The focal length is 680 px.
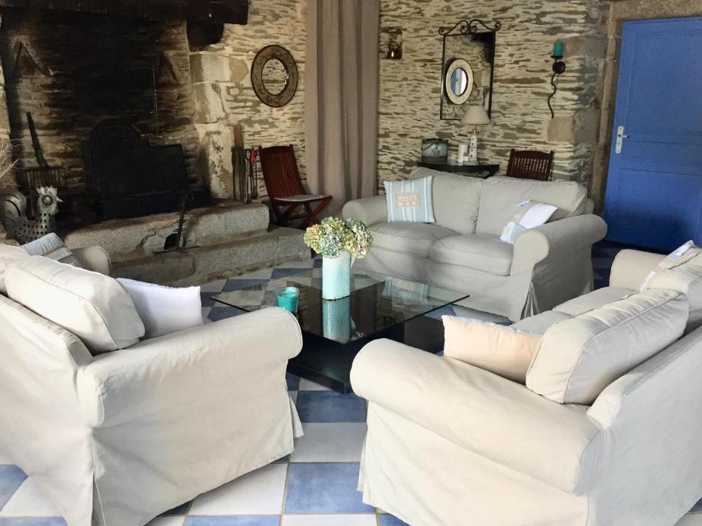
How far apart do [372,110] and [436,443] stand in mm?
5643

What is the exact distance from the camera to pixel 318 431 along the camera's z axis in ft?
9.87

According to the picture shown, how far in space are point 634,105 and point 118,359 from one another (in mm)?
5519

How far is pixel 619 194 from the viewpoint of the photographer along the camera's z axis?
6420mm

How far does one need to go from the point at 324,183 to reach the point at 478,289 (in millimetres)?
3002

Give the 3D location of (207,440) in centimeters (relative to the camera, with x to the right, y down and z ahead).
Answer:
(-52, 64, 245)

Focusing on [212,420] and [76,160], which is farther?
[76,160]

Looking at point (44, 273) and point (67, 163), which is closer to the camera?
point (44, 273)

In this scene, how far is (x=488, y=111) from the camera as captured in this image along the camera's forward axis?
21.9 feet

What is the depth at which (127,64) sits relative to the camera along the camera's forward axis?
5.51 metres

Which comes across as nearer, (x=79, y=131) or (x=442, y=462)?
(x=442, y=462)

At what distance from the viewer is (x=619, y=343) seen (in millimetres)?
1935

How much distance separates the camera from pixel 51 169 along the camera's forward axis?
16.7ft

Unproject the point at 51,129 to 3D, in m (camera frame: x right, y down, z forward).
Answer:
(-2.27, -1.02, 5.12)

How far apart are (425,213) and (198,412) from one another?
305 cm

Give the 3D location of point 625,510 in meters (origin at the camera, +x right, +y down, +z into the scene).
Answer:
(0.82, 0.74, 2.01)

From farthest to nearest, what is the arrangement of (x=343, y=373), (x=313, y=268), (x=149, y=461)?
1. (x=313, y=268)
2. (x=343, y=373)
3. (x=149, y=461)

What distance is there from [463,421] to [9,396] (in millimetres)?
1711

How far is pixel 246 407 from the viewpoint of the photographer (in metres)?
2.54

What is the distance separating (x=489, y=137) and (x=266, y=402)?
190 inches

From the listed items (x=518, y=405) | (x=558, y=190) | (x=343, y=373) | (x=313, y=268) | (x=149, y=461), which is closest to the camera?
(x=518, y=405)

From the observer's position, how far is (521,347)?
212cm

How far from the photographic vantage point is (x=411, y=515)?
2.30m
